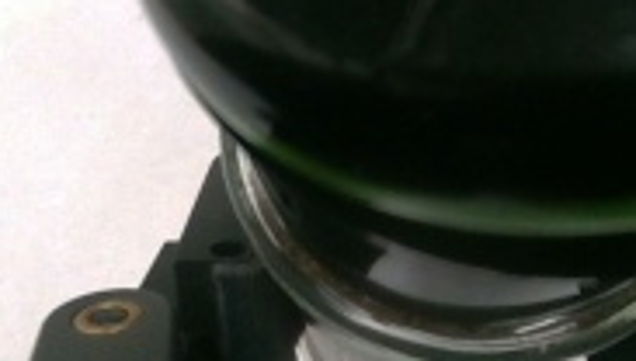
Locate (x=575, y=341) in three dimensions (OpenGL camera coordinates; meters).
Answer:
(0.028, -0.017, -0.078)

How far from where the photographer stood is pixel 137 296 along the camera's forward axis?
86 millimetres

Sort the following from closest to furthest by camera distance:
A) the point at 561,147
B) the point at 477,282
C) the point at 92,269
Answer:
the point at 561,147, the point at 477,282, the point at 92,269

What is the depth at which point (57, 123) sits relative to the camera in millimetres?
243

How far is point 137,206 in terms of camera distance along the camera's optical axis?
0.234 m

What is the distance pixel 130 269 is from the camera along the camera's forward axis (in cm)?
22.7

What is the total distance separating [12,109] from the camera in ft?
0.801

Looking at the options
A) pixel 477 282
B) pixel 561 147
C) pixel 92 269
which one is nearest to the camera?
pixel 561 147

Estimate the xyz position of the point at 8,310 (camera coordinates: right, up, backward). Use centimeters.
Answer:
(-8.8, -3.8, -22.1)

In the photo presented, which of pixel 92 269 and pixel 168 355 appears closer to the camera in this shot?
pixel 168 355

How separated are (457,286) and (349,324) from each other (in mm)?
14

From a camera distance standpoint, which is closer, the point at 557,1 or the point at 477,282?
the point at 557,1

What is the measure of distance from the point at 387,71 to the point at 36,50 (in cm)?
22.4

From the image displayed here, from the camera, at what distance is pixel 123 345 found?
0.250 ft

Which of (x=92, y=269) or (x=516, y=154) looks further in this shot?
(x=92, y=269)

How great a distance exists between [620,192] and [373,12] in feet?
0.068

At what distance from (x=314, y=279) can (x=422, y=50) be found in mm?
39

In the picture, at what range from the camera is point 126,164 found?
239 mm

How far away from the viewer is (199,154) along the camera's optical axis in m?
0.241

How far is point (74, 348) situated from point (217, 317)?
0.018 m

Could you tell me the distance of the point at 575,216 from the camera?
2.01 inches

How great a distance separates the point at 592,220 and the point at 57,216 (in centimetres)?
20.5

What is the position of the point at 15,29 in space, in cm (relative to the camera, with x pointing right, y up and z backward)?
(-9.5, 4.7, -25.5)
